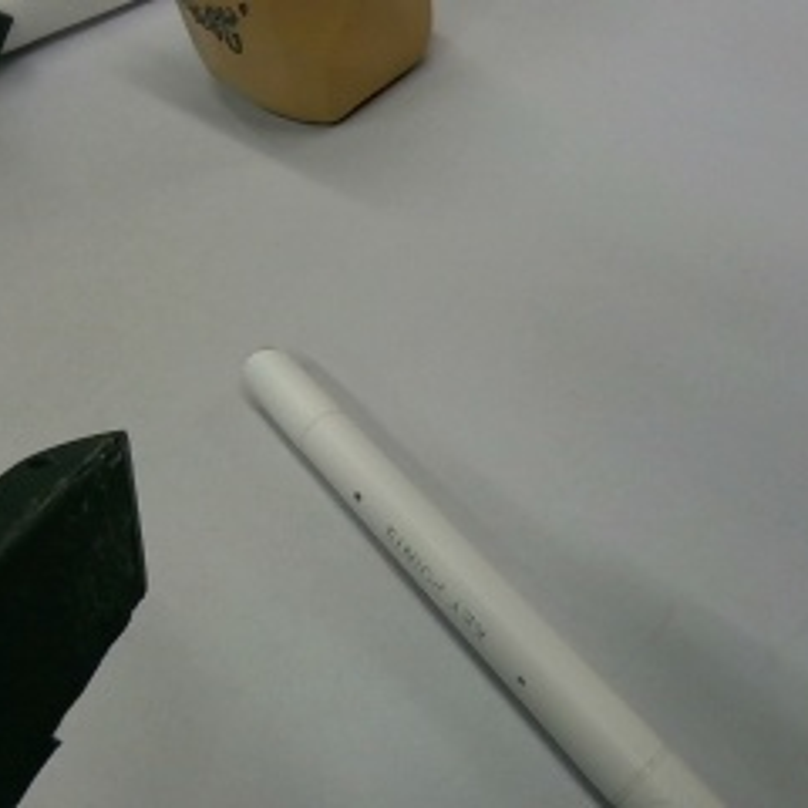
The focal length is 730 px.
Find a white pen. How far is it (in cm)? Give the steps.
Pixel: (456, 590)
Endpoints: (445, 618), (497, 570)
Apparent size = √((497 − 445)² + (618 − 570)²) = 71 px
Real size ≈ 1.3 cm
Distance from the camera = focal length × real size ÷ apparent size = 730 × 1.3 ÷ 71 = 13.4 cm
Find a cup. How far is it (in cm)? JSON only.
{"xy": [308, 52], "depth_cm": 21.0}
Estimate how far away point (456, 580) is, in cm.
13.5
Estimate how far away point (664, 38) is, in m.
0.233
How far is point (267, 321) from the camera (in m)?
0.191
